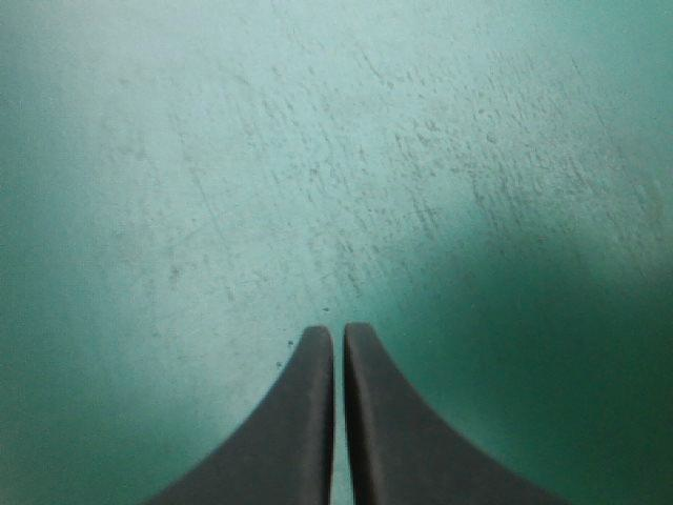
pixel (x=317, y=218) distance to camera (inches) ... 13.2
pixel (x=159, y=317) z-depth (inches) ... 11.3
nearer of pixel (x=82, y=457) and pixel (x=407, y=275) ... pixel (x=82, y=457)
